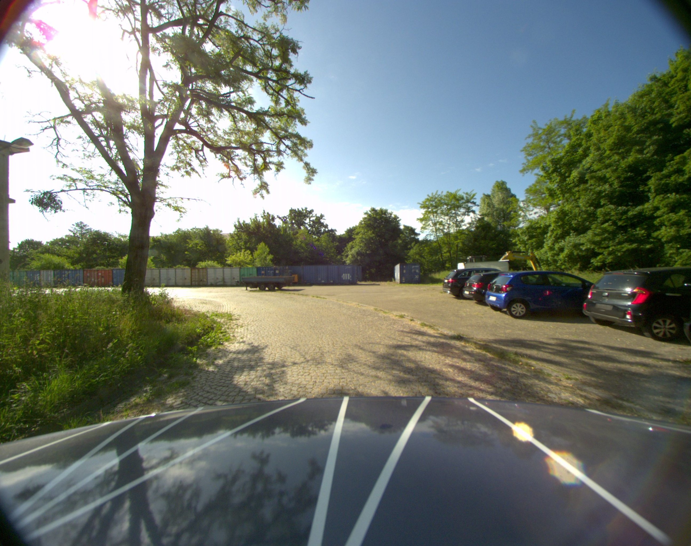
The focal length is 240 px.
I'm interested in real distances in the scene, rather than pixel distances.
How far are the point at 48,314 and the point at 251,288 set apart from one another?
68.5ft

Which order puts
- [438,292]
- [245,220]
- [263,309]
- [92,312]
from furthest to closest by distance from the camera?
[245,220]
[438,292]
[263,309]
[92,312]

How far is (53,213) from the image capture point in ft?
23.0

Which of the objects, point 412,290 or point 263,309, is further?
point 412,290

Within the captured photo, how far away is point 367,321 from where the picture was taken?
8.40 m

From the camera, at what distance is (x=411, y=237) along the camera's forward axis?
69.1m

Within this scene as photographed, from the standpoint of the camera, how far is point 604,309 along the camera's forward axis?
5653 mm

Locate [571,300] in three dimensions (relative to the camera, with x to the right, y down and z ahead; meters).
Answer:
(6.60, 0.72, 7.13)

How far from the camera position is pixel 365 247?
4658 cm

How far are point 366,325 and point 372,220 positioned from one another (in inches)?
1581

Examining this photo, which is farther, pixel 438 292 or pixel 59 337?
pixel 438 292

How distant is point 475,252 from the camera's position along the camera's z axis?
39.1 meters

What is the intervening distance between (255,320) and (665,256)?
75.6ft

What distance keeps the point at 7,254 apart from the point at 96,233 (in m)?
72.2

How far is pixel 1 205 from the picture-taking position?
7.68 metres

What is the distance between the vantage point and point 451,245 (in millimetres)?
42043

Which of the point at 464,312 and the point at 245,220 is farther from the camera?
the point at 245,220

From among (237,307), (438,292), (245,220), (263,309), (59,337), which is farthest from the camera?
(245,220)

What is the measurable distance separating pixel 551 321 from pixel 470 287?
3329 millimetres

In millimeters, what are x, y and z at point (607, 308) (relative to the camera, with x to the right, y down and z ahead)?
(6045, 762, 5635)

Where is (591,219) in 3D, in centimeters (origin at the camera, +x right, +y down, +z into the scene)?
(1856, -423, 1843)

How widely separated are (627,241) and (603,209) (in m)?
4.24

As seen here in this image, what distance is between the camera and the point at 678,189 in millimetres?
14720
